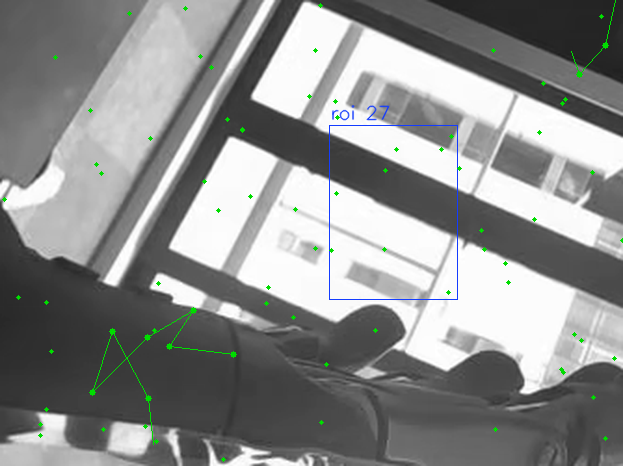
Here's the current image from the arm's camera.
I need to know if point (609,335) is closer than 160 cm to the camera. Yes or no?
No
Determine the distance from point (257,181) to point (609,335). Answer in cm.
About 109 cm
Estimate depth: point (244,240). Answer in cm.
About 236 cm
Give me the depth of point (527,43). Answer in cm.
About 39 cm
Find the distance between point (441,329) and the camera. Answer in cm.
About 224 cm
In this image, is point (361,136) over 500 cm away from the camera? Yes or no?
No
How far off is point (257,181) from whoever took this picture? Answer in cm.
About 238 cm
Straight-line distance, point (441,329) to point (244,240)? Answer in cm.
About 61 cm
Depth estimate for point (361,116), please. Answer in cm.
About 238 cm
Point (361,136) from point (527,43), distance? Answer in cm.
About 200 cm
